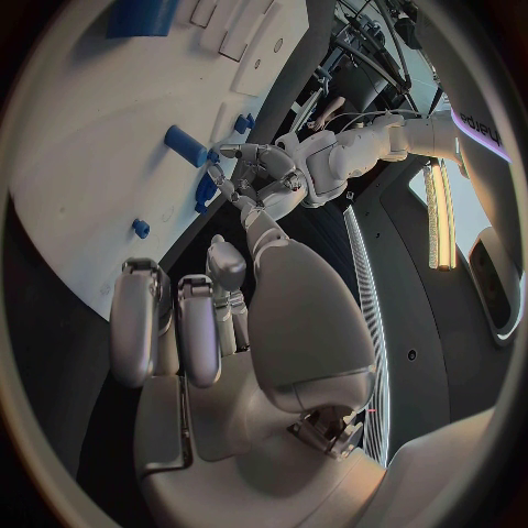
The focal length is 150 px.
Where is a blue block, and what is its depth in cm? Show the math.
Pixel: (195, 153)
Opposite edges: (180, 154), (193, 137)
Size in the image = √((193 - 180)² + (154 - 137)²) = 21 px
Actual size ≈ 1.5 cm
Distance = focal length × actual size / size in the image = 150 × 1.5 / 21 = 10.7 cm
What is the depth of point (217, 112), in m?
0.150
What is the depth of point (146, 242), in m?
0.160
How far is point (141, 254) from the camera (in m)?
0.157
